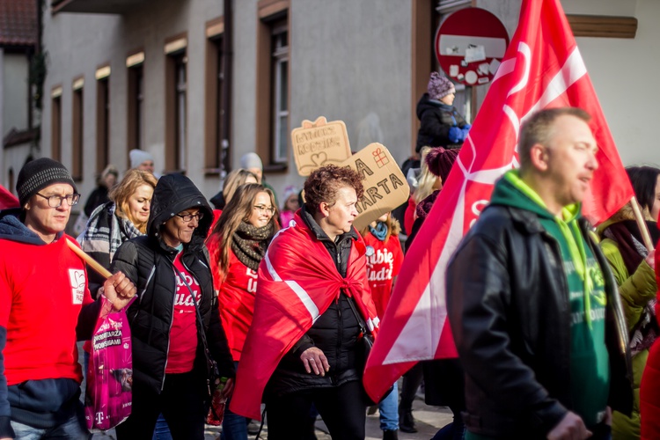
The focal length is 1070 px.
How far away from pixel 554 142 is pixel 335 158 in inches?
177

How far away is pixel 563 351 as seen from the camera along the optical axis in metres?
3.03

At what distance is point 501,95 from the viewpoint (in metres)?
4.61

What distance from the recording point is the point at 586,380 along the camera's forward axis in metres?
3.11

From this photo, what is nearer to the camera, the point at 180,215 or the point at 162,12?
the point at 180,215

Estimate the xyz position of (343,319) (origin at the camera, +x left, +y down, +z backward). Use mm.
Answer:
(-66, 484, -5168)

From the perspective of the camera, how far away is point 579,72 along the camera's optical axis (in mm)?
4770

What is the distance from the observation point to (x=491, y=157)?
4258 mm

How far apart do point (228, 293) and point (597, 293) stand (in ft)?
11.7

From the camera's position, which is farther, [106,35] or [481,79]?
[106,35]

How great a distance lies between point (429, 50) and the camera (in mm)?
11680

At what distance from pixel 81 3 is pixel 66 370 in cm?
1901

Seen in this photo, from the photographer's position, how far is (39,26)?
2927 cm

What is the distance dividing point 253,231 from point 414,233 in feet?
3.49

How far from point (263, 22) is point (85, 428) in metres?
12.2

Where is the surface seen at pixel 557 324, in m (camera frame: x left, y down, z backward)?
(-0.65, 0.30, -3.02)

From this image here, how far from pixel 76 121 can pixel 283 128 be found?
40.2ft

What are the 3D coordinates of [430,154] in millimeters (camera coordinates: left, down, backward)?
(-555, -361, -5871)

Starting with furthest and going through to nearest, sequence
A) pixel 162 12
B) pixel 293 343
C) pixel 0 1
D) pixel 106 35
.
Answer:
pixel 0 1, pixel 106 35, pixel 162 12, pixel 293 343

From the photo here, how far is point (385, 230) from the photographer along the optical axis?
25.4 feet

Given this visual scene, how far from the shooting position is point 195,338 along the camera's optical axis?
518 centimetres

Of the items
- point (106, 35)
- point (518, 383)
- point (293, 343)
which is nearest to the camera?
point (518, 383)

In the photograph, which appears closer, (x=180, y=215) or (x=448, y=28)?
(x=180, y=215)
